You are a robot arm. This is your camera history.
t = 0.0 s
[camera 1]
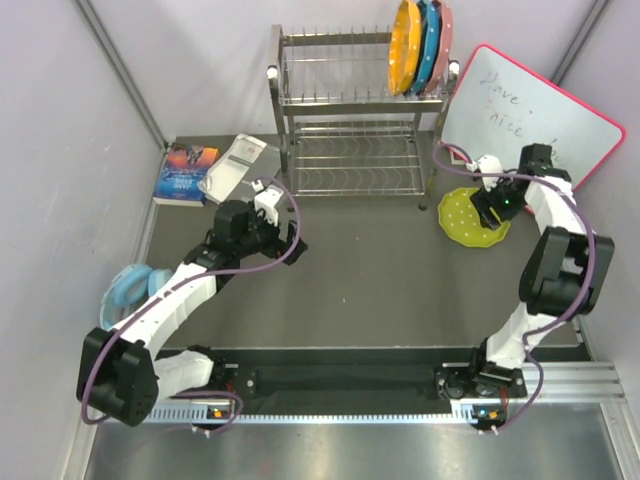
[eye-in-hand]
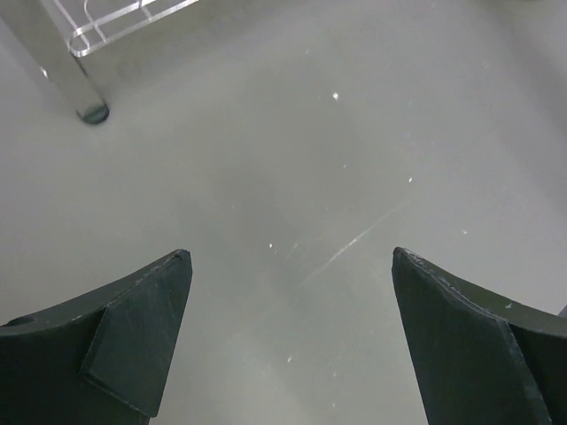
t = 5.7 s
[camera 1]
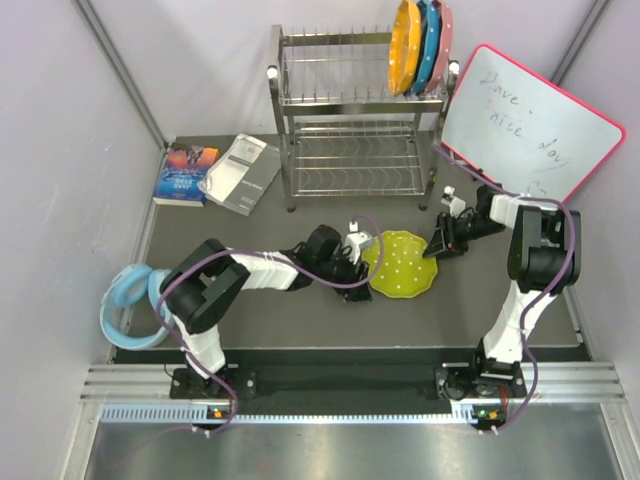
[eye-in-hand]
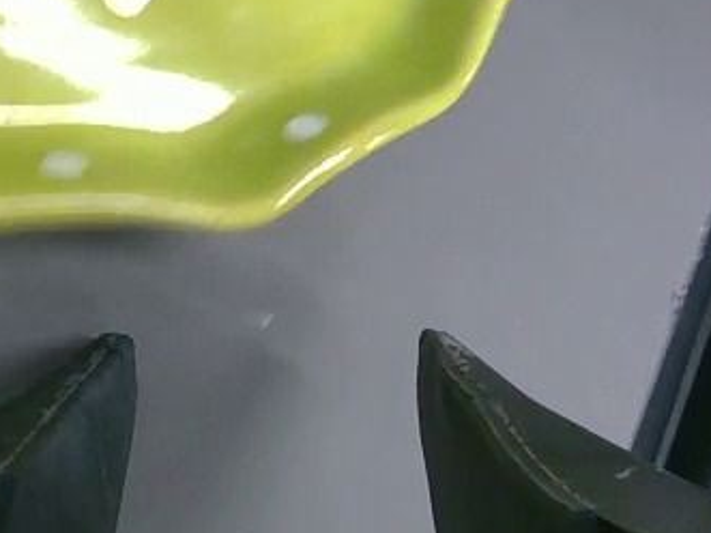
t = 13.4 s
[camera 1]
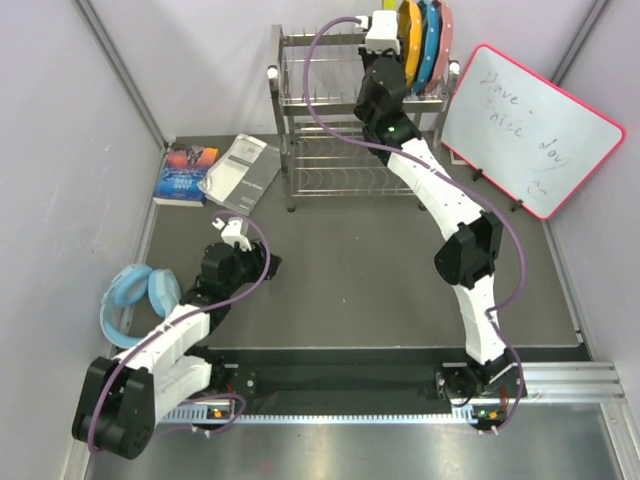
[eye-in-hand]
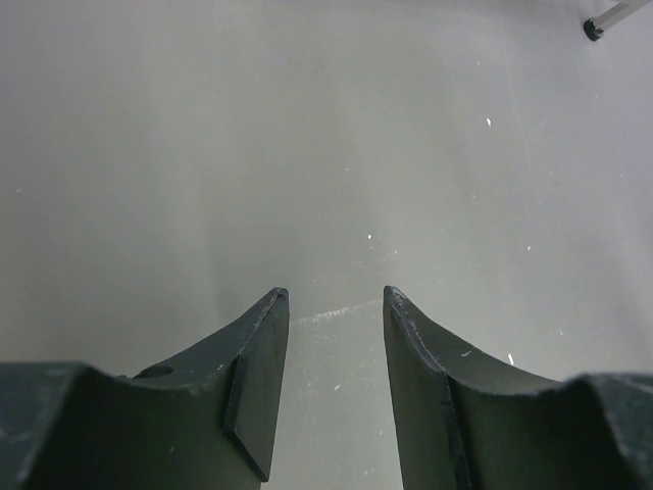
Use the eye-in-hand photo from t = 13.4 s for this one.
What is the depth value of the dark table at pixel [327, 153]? 25 cm
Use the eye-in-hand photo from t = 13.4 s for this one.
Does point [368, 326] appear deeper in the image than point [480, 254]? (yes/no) no
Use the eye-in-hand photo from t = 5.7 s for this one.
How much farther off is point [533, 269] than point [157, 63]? 6 cm
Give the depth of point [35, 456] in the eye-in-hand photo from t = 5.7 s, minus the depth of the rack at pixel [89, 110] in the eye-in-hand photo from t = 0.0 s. -18 cm
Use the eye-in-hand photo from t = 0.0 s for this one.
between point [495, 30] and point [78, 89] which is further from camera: point [495, 30]
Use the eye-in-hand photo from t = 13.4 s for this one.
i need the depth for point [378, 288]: 25 cm
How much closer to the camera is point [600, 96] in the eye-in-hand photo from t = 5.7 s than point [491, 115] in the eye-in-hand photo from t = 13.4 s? 10 cm
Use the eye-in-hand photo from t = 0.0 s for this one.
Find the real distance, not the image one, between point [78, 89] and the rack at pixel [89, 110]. 3 cm
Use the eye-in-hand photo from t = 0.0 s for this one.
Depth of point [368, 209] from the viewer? 31 cm
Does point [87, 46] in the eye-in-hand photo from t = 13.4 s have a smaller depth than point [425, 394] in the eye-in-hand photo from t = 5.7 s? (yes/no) no
